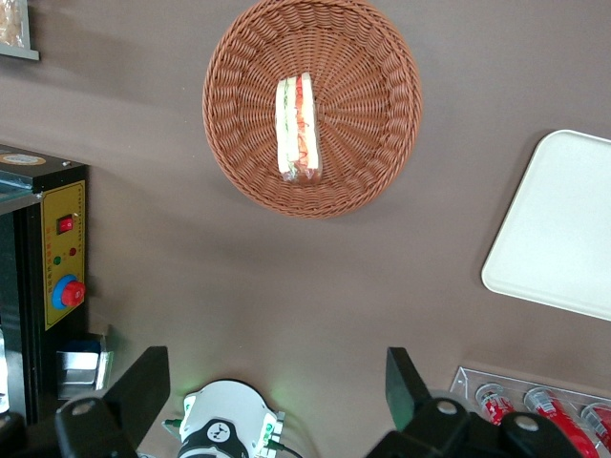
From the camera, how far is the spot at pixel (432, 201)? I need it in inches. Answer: 22.6 inches or so.
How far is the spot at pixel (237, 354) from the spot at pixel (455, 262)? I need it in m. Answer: About 0.429 metres apart.
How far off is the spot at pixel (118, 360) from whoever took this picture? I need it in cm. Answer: About 73.1 centimetres from the camera.
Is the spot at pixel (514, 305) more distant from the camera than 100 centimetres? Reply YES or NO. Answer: NO.
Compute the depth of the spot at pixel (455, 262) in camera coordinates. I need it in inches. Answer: The camera is 23.8 inches from the spot at pixel (455, 262).
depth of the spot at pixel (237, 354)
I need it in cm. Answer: The camera is 70.2 centimetres from the spot at pixel (237, 354).
